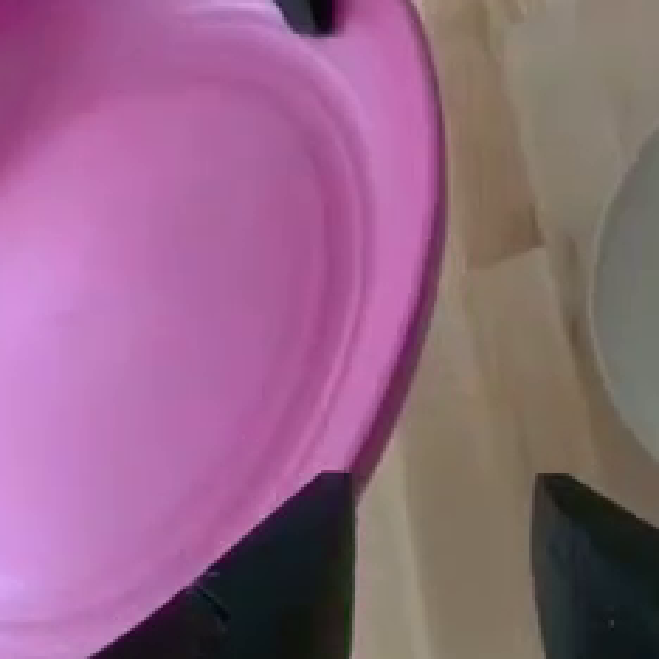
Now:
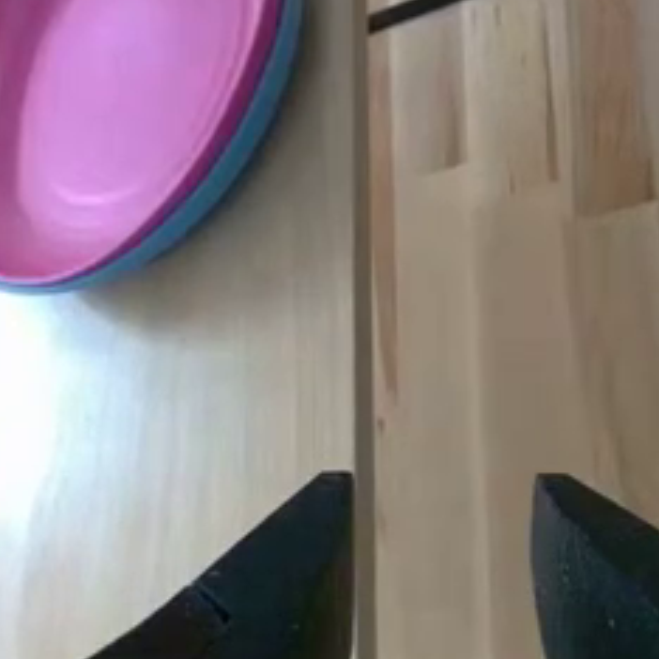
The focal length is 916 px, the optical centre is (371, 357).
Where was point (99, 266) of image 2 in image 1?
out of view
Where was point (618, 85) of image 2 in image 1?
[492, 138]
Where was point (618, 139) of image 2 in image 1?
[499, 190]
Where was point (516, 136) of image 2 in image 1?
hidden
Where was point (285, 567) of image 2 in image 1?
on the gripper
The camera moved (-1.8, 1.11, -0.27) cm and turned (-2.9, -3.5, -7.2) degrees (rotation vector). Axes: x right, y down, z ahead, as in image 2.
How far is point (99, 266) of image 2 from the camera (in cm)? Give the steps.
In image 1: out of view, so can't triangulate
Depth ≈ 32.1 cm
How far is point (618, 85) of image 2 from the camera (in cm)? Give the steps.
In image 1: (492, 138)
Lens distortion: small
Corrected for the turn = (492, 138) rotated by (2.9, 3.5, 7.2) degrees = (582, 107)
Shift in x = 582 - 618 = -36 px
Pixels from centre = 582 - 371 = 211 px
Depth = (focal length * move right - pixels from centre * move ahead) / shift = (916 * (-1.8) - 211 * (-0.27)) / (-36) = (-1648.8 - (-56.97)) / (-36) = -1591.83 / (-36) = 44.2 cm
